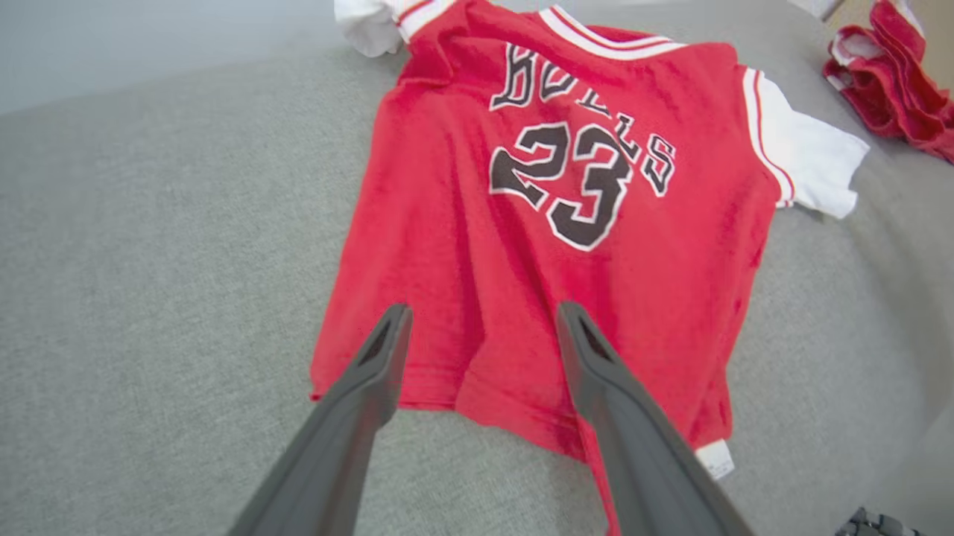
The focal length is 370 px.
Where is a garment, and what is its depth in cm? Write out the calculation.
Location: (594, 155)
Opposite edges: (371, 154), (743, 318)
Span in pixels = √((743 - 371)² + (318 - 154)²) = 407 px
Actual span ≈ 24.1 cm
Depth = focal length · actual span / span in pixels = 370 · 24.1 / 407 = 21.9 cm
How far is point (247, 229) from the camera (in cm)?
19.8
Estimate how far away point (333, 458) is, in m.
0.063
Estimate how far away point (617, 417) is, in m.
0.069
